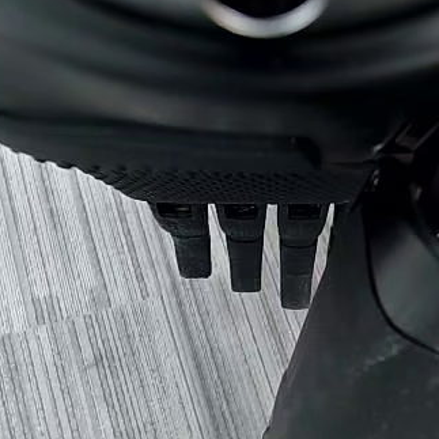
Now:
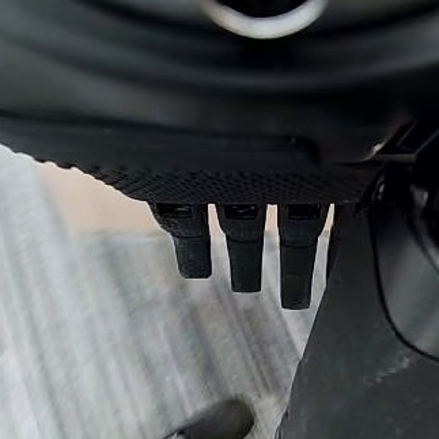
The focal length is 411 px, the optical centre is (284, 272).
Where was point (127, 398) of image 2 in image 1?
[252, 349]
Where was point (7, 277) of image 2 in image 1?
[142, 230]
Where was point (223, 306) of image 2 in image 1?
hidden
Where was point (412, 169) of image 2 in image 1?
on the gripper
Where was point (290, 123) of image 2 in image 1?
on the gripper
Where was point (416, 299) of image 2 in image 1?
on the gripper
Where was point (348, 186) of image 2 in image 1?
on the gripper
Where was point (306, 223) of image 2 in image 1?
on the gripper
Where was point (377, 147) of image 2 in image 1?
on the gripper
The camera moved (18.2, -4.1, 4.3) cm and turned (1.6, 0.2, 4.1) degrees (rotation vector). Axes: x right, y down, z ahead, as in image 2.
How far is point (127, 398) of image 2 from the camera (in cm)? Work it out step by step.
Match in image 1: (252, 349)
Lens distortion: small
With the camera's turn undone = (252, 349) rotated by (-1.6, -0.2, -4.1) degrees = (256, 363)
Disparity in x = 256 - 127 = 129 px
Pixels from centre = 256 - 284 = -28 px
Depth = (focal length × move right - pixels from centre × move ahead) / disparity = (411 × 18.2 - (-28) × 4.3) / 129 = (7480.2 - (-120.4)) / 129 = 7600.6 / 129 = 58.9 cm
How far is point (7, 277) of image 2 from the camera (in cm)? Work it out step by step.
Match in image 1: (142, 230)
Lens distortion: small
With the camera's turn undone = (142, 230) rotated by (-1.6, -0.2, -4.1) degrees = (138, 252)
Disparity in x = 138 - 7 = 131 px
Pixels from centre = 138 - 284 = -146 px
Depth = (focal length × move right - pixels from centre × move ahead) / disparity = (411 × 18.2 - (-146) × 4.3) / 131 = (7480.2 - (-627.8)) / 131 = 8108 / 131 = 61.9 cm
